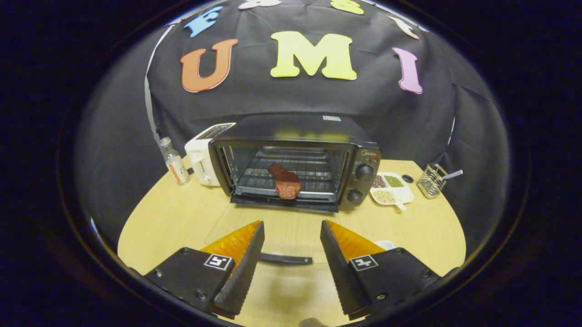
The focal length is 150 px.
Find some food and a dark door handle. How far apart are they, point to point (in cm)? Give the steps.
Food: pixel (285, 181), depth ≈ 32.7 cm
Dark door handle: pixel (286, 259), depth ≈ 19.6 cm
Gap across the image ≈ 13.9 cm
Depth gap = 32.7 - 19.6 = 13.1 cm
Straight-line distance = √(gap across the image² + depth gap²) = √(13.9² + 13.1²) = 19.1 cm
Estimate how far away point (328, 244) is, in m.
0.109
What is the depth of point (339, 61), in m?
0.427
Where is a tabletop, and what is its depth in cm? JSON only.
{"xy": [181, 222], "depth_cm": 26.2}
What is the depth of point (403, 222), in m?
0.269
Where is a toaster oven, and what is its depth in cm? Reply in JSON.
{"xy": [298, 161], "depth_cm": 44.8}
